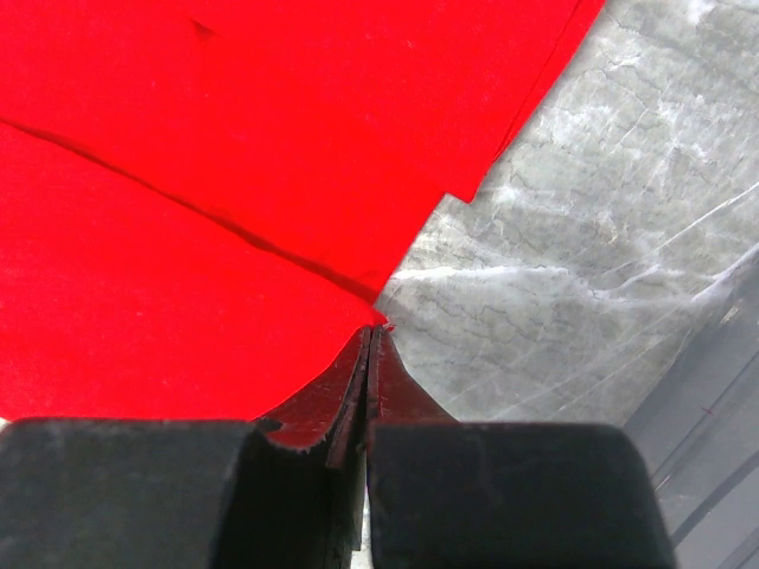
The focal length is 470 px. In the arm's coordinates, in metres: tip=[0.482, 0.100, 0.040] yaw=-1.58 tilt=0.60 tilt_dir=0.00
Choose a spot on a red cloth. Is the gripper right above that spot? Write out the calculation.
Red cloth: pixel (306, 129)
Spot straight below the gripper: (375, 316)
Gap right in the image ≈ -0.022 m
Gap up in the image ≈ 0.065 m
Image right, in the arm's axes = (cos(yaw), sin(yaw)) = (cos(-1.58), sin(-1.58)) = (-0.009, -1.000)
Image up, in the arm's axes = (-sin(yaw), cos(yaw)) = (1.000, -0.009)
Move = gap right * image right + gap up * image up = -0.022 * (-0.009, -1.000) + 0.065 * (1.000, -0.009) = (0.065, 0.021) m
New position = tip + move = (0.482, 0.100) + (0.065, 0.021) = (0.547, 0.121) m
Length of the move = sqrt(0.065^2 + 0.021^2) = 0.068 m
Lined up (within 0.02 m)? 0.068 >= 0.02, so no
